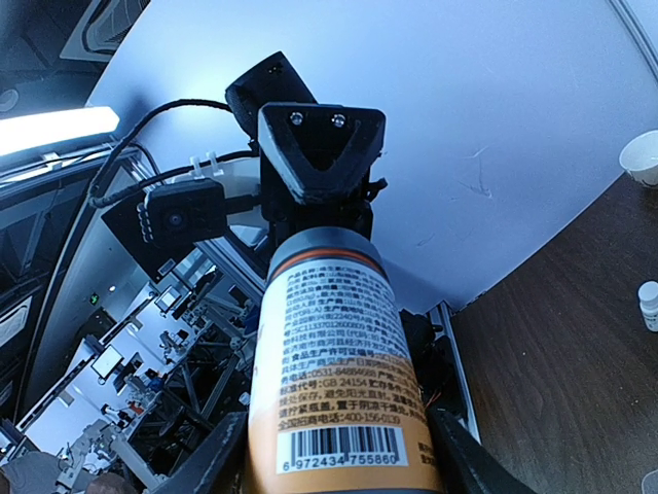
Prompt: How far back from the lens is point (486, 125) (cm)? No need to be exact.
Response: about 58 centimeters

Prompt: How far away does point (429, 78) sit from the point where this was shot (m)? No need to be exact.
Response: about 0.57 meters

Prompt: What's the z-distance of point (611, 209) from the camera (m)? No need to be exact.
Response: about 0.49 meters

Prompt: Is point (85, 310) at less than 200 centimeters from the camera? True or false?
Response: false

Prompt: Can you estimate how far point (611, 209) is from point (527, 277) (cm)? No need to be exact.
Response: about 21 centimeters

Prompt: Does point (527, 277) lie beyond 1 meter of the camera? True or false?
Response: false

